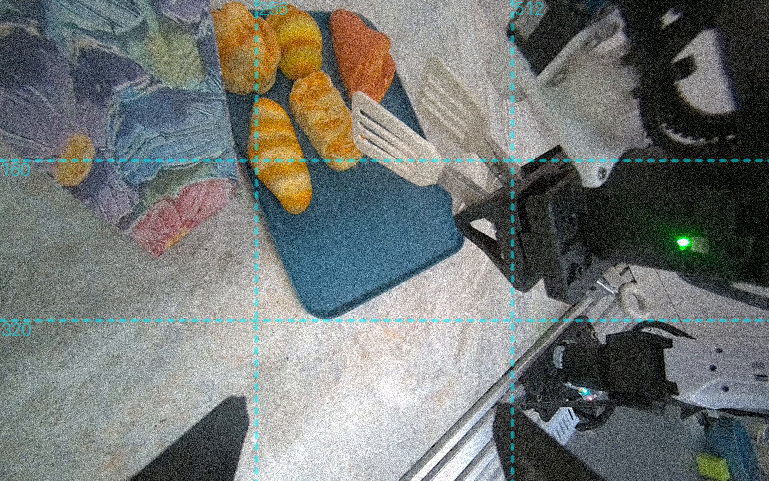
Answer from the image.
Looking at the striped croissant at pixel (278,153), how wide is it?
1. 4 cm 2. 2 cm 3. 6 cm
3
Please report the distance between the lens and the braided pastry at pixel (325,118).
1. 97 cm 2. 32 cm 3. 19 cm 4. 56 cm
2
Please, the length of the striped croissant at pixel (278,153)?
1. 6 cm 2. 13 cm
2
